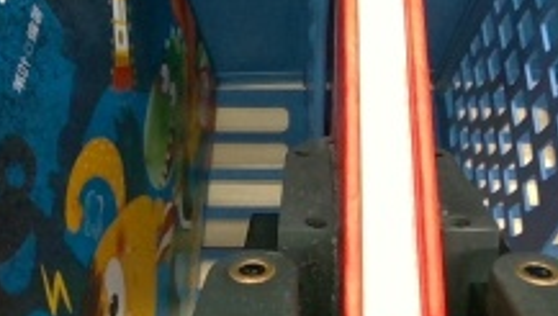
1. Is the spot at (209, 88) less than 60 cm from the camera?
yes
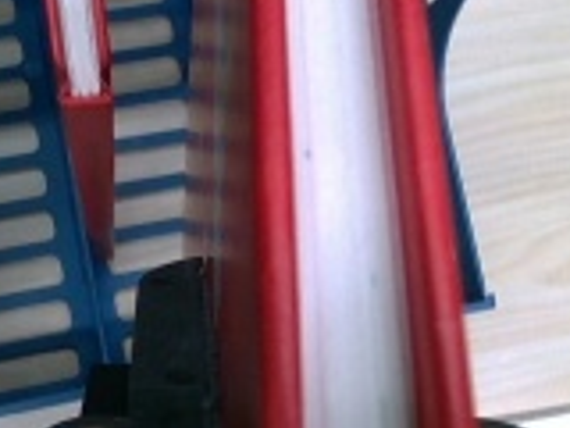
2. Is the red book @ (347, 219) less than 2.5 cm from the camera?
no
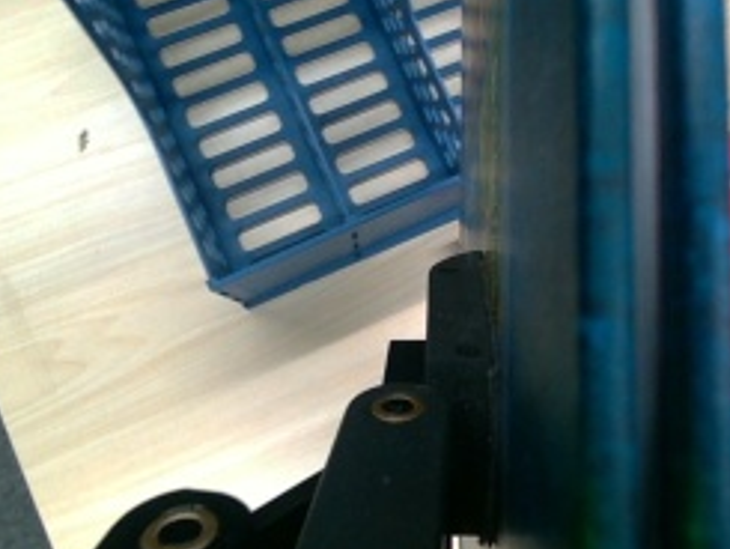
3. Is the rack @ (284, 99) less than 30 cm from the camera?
no
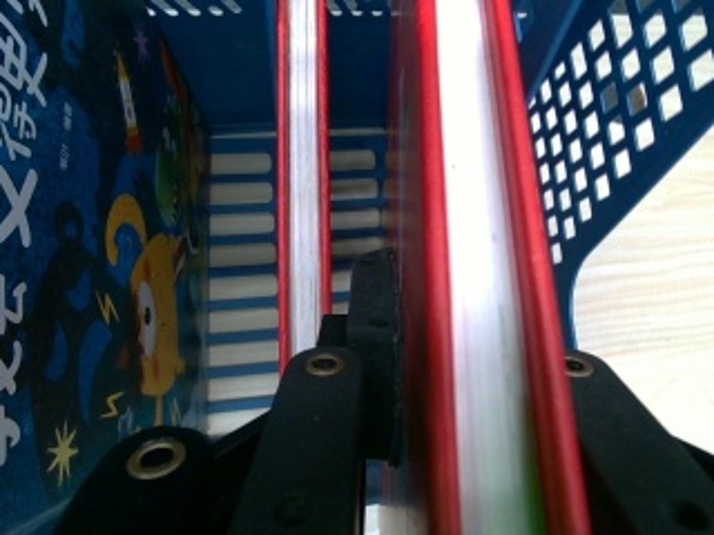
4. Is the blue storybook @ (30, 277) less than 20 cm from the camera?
yes
